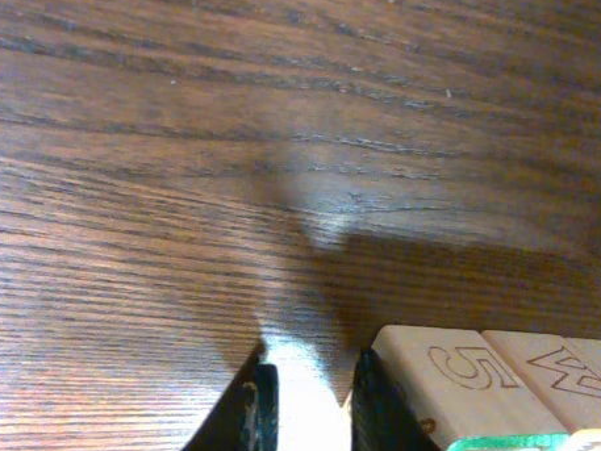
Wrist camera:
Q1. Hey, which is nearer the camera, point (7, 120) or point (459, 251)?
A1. Point (7, 120).

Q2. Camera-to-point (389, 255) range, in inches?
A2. 3.6 inches.

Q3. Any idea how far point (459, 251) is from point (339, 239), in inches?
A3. 1.2 inches.

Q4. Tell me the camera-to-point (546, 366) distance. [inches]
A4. 4.1 inches.

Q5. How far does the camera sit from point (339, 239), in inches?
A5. 3.4 inches.

